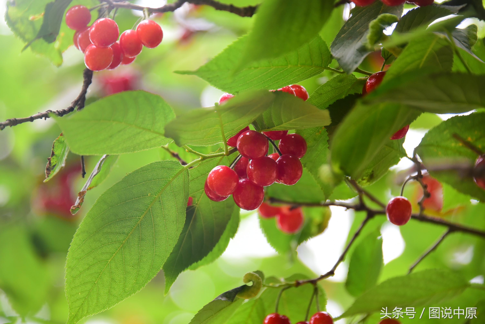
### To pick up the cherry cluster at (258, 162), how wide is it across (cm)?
5.5 cm

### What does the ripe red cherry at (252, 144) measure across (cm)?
1.4 cm

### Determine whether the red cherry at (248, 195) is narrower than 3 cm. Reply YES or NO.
YES

